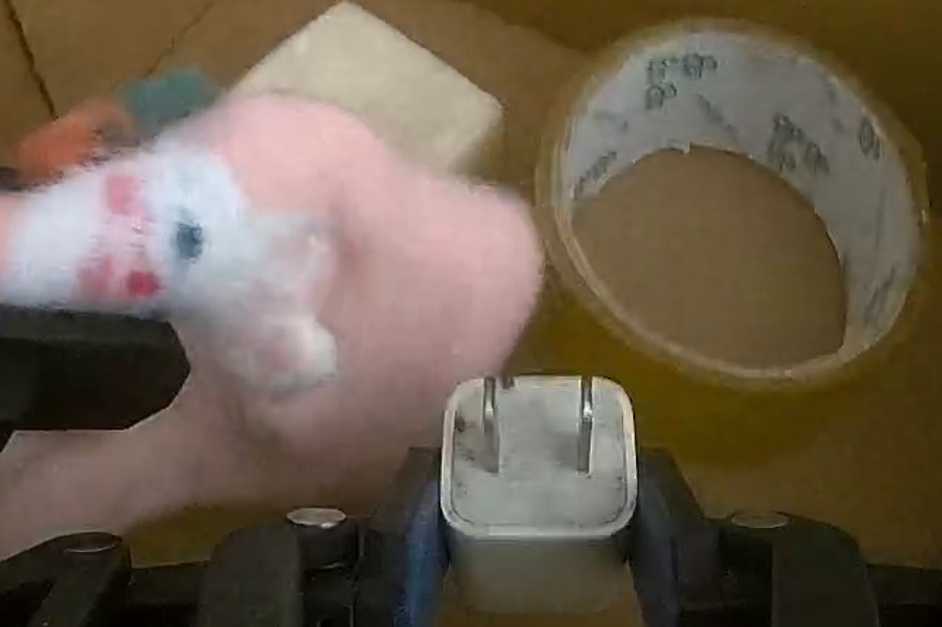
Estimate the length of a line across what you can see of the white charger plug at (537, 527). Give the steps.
Actual span: about 2.9 cm
Opposite edges: (537, 377), (537, 612)
Apparent span = 612 - 377 = 235 px
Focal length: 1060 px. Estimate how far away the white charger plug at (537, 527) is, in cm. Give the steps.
Depth = focal length * actual span / apparent span = 1060 * 2.9 / 235 = 13.1 cm
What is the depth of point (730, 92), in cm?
23.8
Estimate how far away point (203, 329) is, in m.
0.136
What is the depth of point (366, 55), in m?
0.234
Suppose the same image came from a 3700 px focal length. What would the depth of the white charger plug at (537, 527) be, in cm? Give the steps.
Depth = focal length * actual span / apparent span = 3700 * 2.9 / 235 = 45.7 cm
